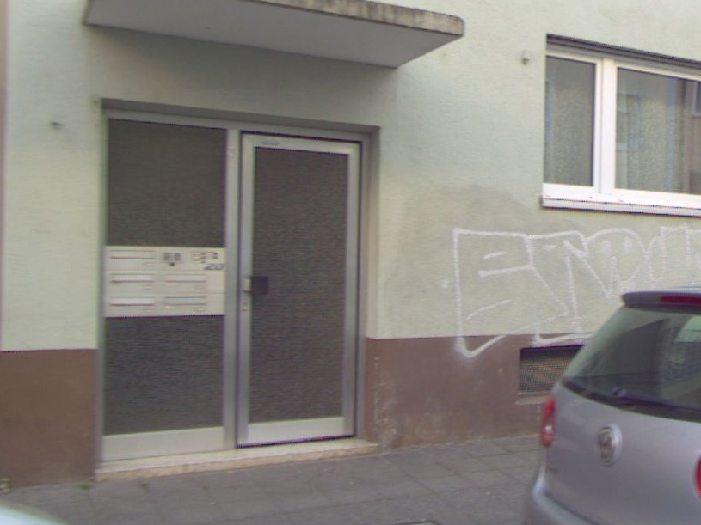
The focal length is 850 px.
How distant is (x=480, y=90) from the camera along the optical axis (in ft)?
20.3

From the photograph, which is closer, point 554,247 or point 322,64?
point 322,64

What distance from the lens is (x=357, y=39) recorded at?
18.1ft

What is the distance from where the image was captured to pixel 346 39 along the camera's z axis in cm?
552

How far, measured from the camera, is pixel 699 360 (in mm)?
2826

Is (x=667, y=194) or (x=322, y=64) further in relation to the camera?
(x=667, y=194)

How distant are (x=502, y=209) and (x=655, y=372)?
326cm

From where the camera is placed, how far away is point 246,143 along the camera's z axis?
5.82 m

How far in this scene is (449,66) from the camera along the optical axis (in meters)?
6.09

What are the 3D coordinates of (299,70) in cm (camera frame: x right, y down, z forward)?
(-31, -123, 575)

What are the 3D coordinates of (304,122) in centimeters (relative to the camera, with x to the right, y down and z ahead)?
(-30, -93, 596)

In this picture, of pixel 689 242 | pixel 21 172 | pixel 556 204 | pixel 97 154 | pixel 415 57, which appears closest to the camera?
pixel 21 172

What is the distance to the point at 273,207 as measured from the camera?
588 cm

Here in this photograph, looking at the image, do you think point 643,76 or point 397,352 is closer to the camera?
point 397,352

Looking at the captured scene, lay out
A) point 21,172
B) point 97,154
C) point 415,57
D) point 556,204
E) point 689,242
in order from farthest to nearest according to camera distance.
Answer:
point 689,242
point 556,204
point 415,57
point 97,154
point 21,172

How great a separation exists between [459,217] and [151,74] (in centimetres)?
226

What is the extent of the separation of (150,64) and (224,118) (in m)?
0.55

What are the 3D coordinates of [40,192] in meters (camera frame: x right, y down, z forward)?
(-1.73, -0.39, 5.20)

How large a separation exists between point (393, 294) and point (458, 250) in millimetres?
605

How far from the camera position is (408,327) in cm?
605

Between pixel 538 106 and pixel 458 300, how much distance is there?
1.66 meters

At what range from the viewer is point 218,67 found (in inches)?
219

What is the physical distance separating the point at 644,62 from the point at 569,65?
2.16 ft
